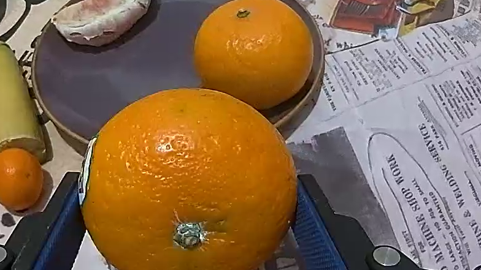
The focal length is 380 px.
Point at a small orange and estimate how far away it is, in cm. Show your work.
Position in the image: (253, 46)
Opposite edges: (200, 26), (309, 71)
Apparent size = √((309 − 200)² + (71 − 26)²) = 118 px
True size ≈ 6.4 cm
Depth = focal length × true size / apparent size = 380 × 6.4 / 118 = 20.6 cm
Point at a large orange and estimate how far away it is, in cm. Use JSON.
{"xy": [189, 179], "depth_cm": 8.8}
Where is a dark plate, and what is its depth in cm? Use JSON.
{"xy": [83, 84], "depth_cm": 24.3}
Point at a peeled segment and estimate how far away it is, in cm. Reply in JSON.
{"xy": [97, 21], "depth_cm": 25.6}
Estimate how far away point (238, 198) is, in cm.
8.9
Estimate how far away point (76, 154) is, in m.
0.21
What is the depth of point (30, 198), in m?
0.18
